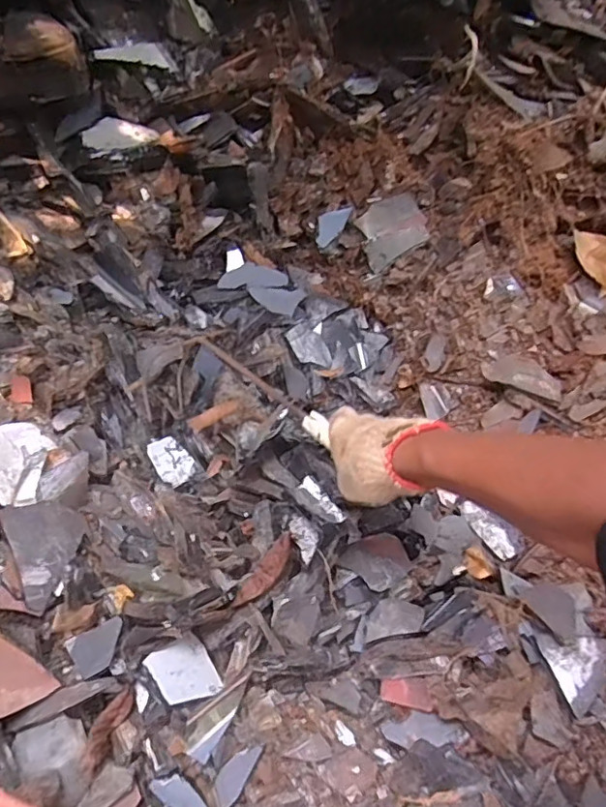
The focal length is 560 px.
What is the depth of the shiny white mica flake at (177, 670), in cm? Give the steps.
Endpoints: (177, 640), (206, 698)
Real size ≈ 6.6 cm
Size in pixels = √((206 − 177)² + (698 − 640)²) = 65 px
Depth = focal length × real size ÷ size in pixels = 560 × 6.6 ÷ 65 = 56.9 cm
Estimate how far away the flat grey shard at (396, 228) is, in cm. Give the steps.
Endpoints: (365, 252), (426, 218)
Real size ≈ 11.0 cm
Size in pixels = √((426 − 365)² + (252 − 218)²) = 70 px
Depth = focal length × real size ÷ size in pixels = 560 × 11.0 ÷ 70 = 88.0 cm
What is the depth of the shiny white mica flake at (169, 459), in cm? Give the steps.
Endpoints: (153, 440), (185, 484)
Real size ≈ 6.9 cm
Size in pixels = √((185 − 153)² + (484 − 440)²) = 54 px
Depth = focal length × real size ÷ size in pixels = 560 × 6.9 ÷ 54 = 71.6 cm
